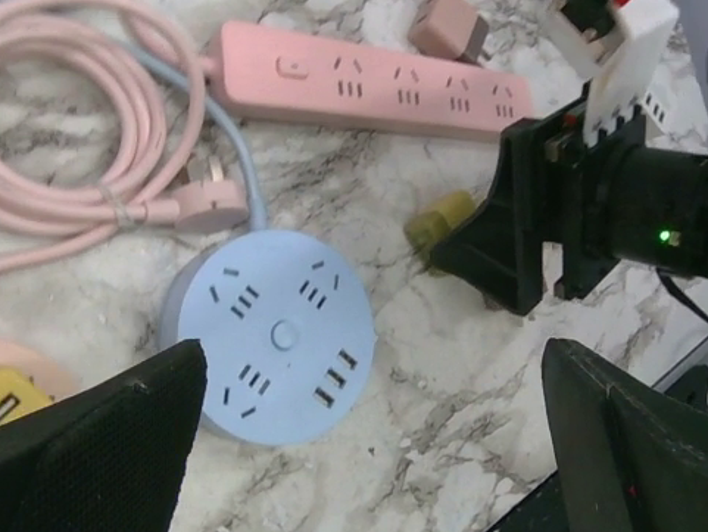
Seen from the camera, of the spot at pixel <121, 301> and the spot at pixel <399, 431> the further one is the spot at pixel <399, 431>.
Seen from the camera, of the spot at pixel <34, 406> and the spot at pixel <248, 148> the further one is the spot at pixel <248, 148>.
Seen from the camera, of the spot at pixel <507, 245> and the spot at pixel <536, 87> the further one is the spot at pixel <536, 87>.
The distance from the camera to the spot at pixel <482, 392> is 42.6 centimetres.
